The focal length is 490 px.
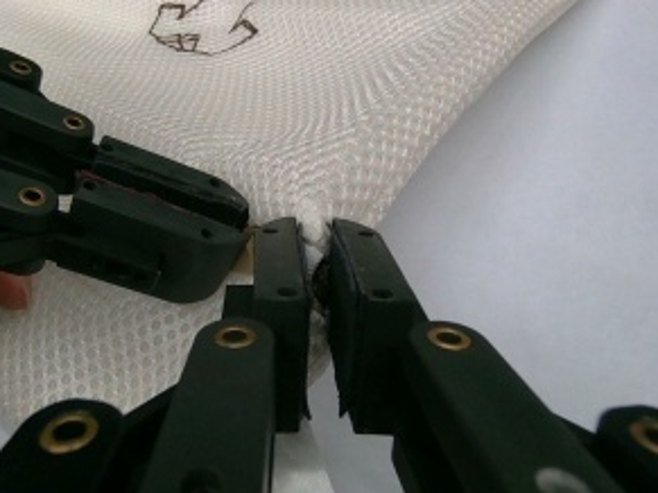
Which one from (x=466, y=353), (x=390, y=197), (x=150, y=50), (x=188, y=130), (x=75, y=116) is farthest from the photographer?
(x=150, y=50)

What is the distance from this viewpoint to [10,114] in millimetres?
109

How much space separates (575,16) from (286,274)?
0.724 feet

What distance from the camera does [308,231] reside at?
0.105 meters

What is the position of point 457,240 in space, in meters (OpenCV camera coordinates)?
(0.042, -0.002, 0.170)

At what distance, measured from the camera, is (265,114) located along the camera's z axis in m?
0.180

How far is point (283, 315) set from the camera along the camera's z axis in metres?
0.075

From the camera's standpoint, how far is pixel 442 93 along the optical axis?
0.504 feet

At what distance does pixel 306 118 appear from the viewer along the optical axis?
16.9 centimetres

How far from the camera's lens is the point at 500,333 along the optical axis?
0.502ft

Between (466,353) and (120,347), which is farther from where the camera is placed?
(120,347)

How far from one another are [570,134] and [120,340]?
0.176 m

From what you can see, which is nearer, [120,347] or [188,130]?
[120,347]

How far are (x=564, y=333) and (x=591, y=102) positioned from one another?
0.338ft

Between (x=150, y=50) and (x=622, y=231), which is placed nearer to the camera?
(x=622, y=231)

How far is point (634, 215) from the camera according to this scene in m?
0.177

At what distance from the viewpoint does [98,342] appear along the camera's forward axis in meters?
0.118

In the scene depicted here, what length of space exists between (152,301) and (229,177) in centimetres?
3.7

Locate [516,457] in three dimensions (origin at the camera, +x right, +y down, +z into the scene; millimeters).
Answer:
(18, 21, 50)

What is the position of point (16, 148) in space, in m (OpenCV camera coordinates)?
(-0.074, -0.023, 0.108)

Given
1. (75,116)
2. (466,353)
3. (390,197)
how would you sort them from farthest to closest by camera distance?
(390,197) > (75,116) > (466,353)

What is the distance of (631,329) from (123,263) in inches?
5.71

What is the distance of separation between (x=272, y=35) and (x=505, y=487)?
219mm
